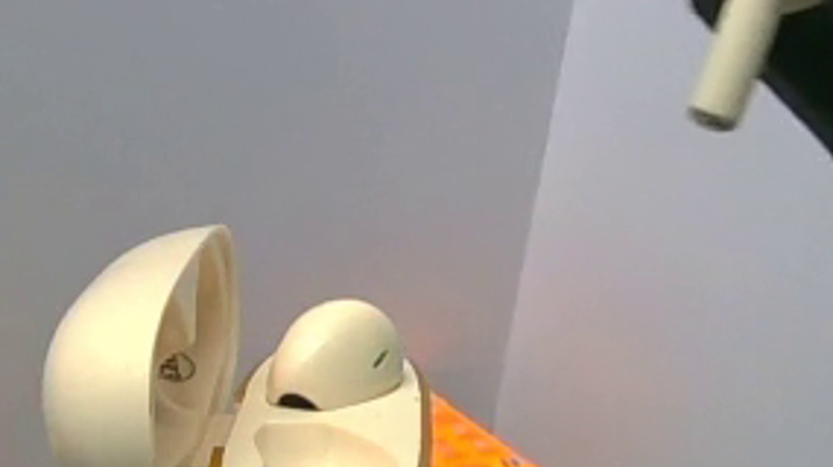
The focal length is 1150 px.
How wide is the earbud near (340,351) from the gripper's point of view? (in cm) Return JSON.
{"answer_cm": 1.5}
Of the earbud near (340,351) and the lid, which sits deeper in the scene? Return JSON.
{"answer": "earbud"}
